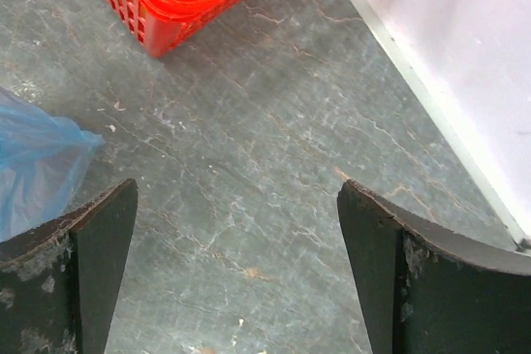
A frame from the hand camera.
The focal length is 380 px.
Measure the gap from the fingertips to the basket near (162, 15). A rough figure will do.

11 centimetres

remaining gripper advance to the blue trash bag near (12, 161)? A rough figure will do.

1 centimetre

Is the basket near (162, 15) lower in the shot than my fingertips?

no

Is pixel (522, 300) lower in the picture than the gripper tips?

yes

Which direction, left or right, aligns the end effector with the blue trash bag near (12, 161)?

left

